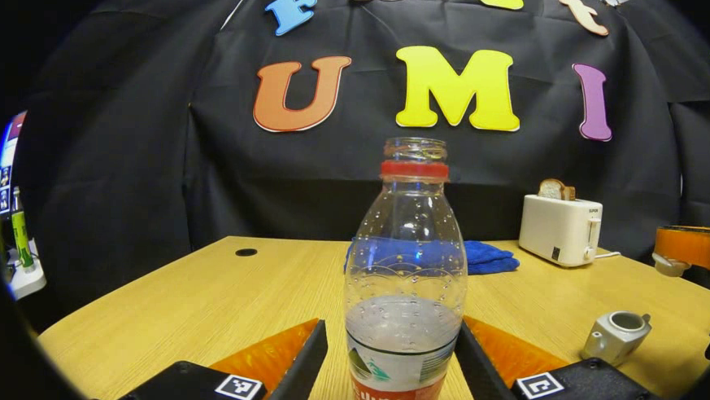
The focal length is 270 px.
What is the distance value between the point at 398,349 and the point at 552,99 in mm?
797

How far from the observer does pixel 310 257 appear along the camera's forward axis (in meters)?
0.527

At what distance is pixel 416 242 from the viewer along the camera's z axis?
3.78 inches

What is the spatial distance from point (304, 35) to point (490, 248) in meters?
0.857

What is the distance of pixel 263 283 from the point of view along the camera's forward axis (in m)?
0.378

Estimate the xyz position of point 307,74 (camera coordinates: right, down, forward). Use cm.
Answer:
(-14.9, -40.3, 64.7)

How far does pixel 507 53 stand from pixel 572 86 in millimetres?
232

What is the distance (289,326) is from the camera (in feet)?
0.841

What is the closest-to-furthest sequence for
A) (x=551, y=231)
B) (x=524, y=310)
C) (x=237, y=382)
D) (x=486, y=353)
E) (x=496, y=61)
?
1. (x=237, y=382)
2. (x=486, y=353)
3. (x=524, y=310)
4. (x=551, y=231)
5. (x=496, y=61)

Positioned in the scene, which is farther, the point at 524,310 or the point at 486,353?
the point at 524,310

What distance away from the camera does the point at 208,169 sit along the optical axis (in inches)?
27.13

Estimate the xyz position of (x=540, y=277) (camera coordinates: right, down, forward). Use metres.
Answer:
(0.330, 0.156, 0.355)

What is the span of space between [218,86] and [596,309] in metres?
1.057

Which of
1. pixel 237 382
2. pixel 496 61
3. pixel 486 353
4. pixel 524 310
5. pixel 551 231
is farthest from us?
pixel 496 61

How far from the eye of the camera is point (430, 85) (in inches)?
23.20

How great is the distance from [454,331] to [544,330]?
0.743ft

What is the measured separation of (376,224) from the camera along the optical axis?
105 millimetres

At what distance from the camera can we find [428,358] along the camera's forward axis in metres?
0.091

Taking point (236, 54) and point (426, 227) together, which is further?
point (236, 54)

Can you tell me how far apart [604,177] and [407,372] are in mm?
804

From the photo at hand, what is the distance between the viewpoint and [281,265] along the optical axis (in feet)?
1.543

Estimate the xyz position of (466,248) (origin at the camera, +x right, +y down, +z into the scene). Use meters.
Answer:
(0.226, 0.111, 0.480)

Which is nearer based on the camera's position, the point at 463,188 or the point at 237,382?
the point at 237,382
